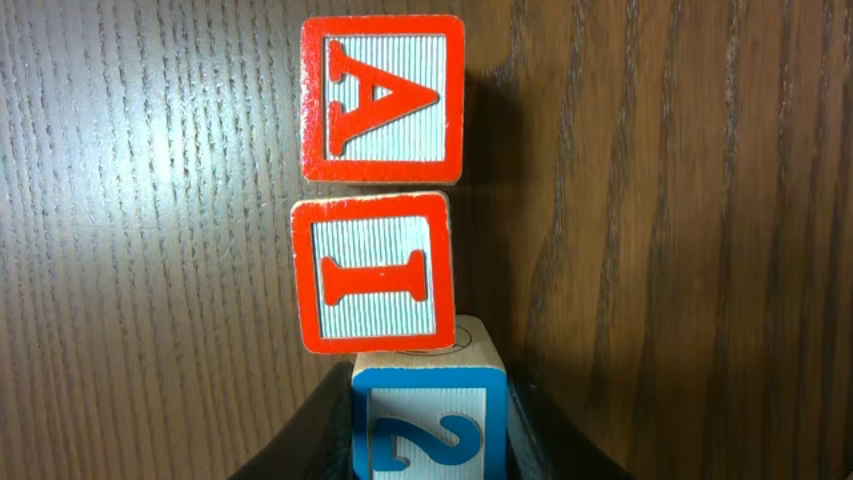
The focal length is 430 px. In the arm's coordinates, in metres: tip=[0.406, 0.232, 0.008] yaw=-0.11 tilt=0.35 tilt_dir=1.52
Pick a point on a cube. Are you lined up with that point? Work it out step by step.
Cube: at (428, 394)
Going straight down, the gripper lands at: (421, 396)
Offset right in the image ≈ 0.002 m
Offset up in the image ≈ 0.007 m
Image right, in the arm's axes = (cos(yaw), sin(yaw)) = (cos(-0.11), sin(-0.11)) = (0.994, -0.110)
Image up, in the arm's axes = (-sin(yaw), cos(yaw)) = (0.110, 0.994)
Move = offset right × image right + offset up × image up = 0.002 × (0.994, -0.110) + 0.007 × (0.110, 0.994) = (0.003, 0.007) m
New position = tip + move = (0.406, 0.232) + (0.003, 0.007) = (0.409, 0.239) m
Length of the move = √(0.003² + 0.007²) = 0.008 m
Lined up (within 0.02 m)? 0.008 < 0.02, so yes
